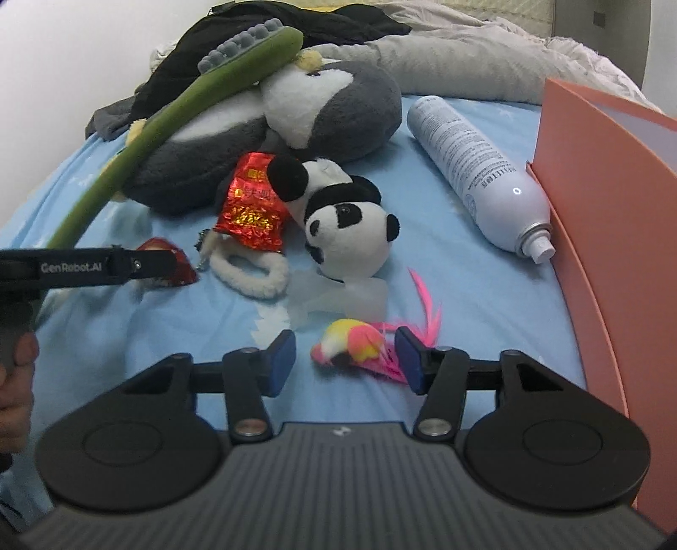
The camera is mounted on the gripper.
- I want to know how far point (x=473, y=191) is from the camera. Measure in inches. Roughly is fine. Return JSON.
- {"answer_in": 9}
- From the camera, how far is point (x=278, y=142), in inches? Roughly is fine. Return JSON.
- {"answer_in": 11}
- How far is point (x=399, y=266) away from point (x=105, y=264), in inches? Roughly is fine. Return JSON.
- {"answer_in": 7}
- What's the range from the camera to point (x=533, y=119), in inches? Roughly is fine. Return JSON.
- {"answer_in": 15}
